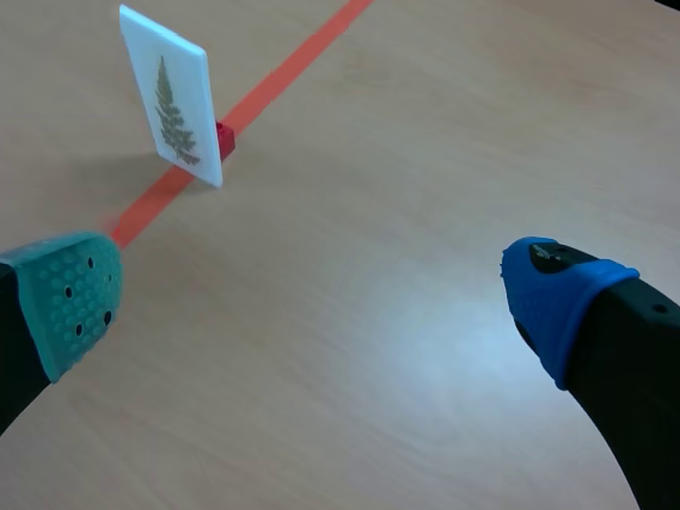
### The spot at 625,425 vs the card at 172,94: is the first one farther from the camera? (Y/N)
N

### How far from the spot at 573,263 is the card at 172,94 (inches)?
Roughly 10.3 inches in a straight line.

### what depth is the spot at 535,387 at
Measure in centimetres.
Depth: 29.0 centimetres.

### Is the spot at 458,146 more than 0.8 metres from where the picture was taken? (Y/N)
N

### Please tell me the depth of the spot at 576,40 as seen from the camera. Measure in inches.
It's roughly 17.7 inches from the lens.

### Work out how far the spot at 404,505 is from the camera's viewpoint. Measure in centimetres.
Depth: 25.6 centimetres.

